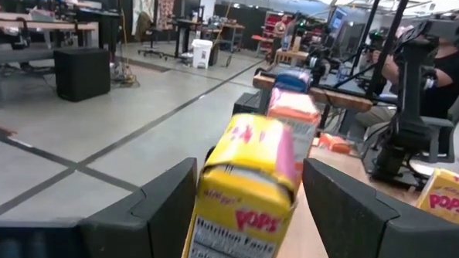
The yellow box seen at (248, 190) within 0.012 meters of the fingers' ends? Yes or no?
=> no
